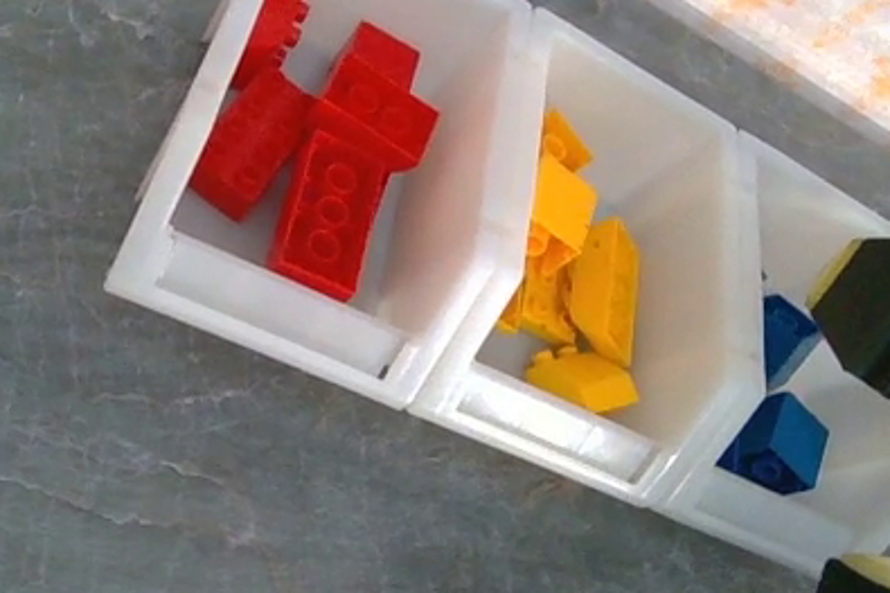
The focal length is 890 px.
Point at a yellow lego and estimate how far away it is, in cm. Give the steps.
Position in the image: (602, 298)
Edge pixels: (598, 351), (607, 222)
Span in the image = sqrt((607 - 598)**2 + (351 - 222)**2) = 129 px
Physical span ~ 6.2 cm
Distance from the camera = focal length * physical span / span in the image = 890 * 6.2 / 129 = 42.8 cm
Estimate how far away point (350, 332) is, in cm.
32.1
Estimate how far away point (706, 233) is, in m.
0.40
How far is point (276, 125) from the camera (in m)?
0.36
